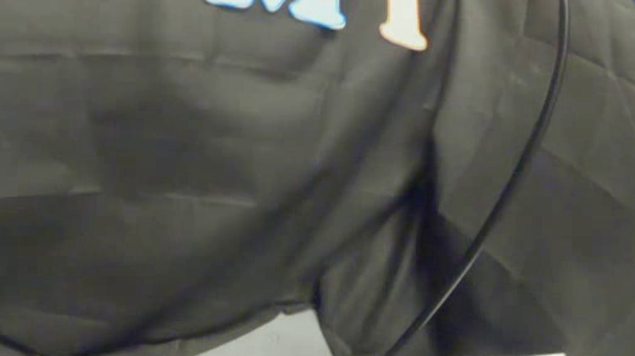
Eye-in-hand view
1. At what distance from the camera does pixel column 20, row 178 appear?
62.7 cm.
2. How far from pixel column 140, row 71 is pixel column 270, row 29?
Roughly 29.5 cm.
3. Tell me the distance from the viewpoint to pixel column 475, row 273.
I'd estimate 121.9 cm.
